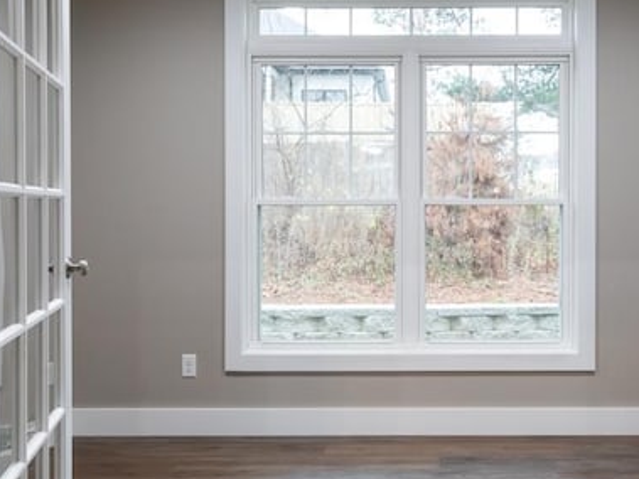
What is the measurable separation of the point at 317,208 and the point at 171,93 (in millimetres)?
942

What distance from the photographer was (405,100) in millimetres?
4182

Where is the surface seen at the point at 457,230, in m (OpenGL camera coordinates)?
(0.72, 0.05, -4.25)

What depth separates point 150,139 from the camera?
4.26m

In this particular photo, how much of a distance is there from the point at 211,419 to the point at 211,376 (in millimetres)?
212

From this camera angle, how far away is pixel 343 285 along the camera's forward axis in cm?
433

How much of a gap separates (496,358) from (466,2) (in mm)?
1823

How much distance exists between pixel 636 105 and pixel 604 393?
147cm

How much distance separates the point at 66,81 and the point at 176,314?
6.41ft

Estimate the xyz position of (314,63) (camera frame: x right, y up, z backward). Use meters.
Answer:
(-0.02, 0.91, -4.23)

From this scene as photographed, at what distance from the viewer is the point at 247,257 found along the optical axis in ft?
14.0

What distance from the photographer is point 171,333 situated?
4297mm

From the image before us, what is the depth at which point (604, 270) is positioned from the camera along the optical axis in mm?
4065

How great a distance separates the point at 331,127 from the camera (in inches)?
168

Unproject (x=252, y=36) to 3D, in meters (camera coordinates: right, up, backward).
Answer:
(-0.34, 1.04, -4.25)

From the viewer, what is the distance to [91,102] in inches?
168

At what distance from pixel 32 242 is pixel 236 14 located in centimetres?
227

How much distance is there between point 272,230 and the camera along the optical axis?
434 cm
